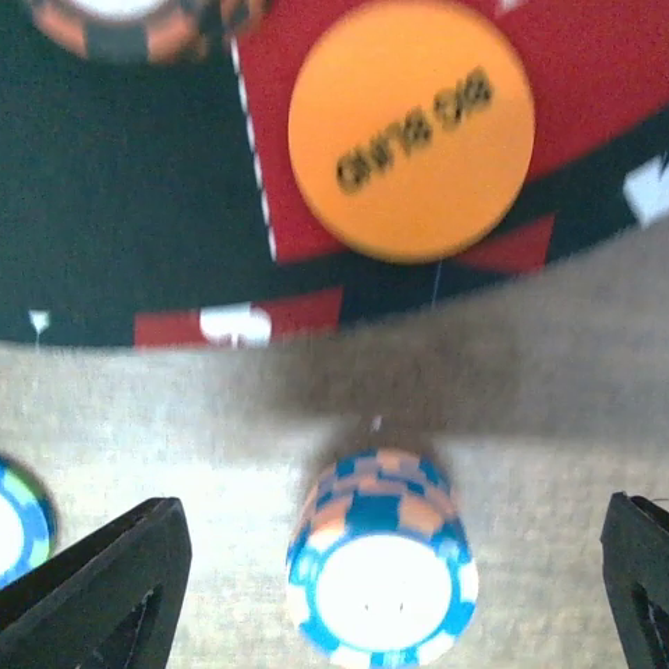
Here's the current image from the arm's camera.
- In image pixels, stepping by dx = x of the orange-edged chip at [112, 31] minus x of the orange disc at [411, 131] moves you which way, right or left?
[A] left
[B] right
- A
- Which side of the orange disc, right or left in the camera view, faces away from the orange-edged chip at [112, 31]?
[A] right
[B] left
- A
